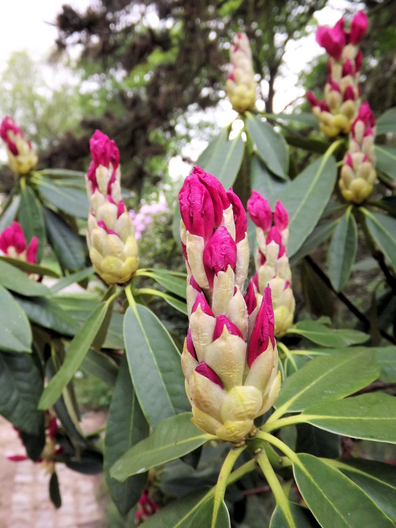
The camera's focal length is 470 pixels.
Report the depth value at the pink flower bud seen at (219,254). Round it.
16 cm
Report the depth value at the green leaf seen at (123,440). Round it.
25 cm
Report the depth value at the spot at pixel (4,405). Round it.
27 cm
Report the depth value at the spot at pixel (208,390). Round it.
16 cm
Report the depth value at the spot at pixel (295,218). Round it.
31 cm
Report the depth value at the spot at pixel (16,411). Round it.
28 cm
